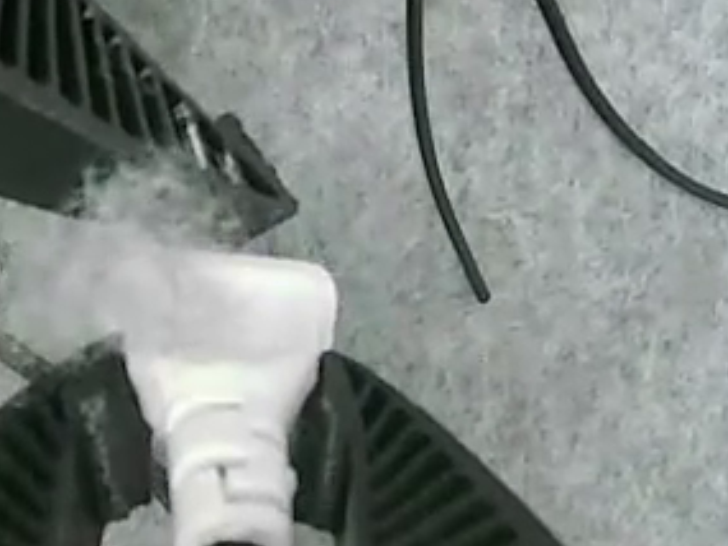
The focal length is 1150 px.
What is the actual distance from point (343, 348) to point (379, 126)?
5.5 cm

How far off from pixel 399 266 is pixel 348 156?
31mm

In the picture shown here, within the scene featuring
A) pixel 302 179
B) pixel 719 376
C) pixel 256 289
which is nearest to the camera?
pixel 256 289

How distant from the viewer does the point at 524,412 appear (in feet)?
1.018

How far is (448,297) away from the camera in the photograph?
11.56 inches

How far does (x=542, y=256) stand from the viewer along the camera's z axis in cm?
30.5

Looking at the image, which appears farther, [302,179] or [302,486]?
[302,179]

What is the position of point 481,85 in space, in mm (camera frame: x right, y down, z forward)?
(29, -47, 288)

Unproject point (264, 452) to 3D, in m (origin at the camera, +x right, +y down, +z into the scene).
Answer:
(-0.010, 0.018, 0.116)

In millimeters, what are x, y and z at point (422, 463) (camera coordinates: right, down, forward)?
(6, 18, 111)

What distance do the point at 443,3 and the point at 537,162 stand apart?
0.049 meters

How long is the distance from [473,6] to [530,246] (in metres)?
0.064

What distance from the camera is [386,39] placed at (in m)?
0.274

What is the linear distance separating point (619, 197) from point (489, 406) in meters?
0.066

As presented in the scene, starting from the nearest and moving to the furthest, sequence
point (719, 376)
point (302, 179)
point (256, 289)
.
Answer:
point (256, 289), point (302, 179), point (719, 376)

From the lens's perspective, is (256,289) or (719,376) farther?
(719,376)

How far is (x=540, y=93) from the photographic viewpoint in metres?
0.296

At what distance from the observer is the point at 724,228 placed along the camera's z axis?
1.088 ft

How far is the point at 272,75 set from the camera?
262 millimetres

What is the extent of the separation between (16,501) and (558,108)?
0.222 meters

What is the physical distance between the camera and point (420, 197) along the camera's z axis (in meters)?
0.285

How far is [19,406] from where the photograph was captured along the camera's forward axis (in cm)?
11.5
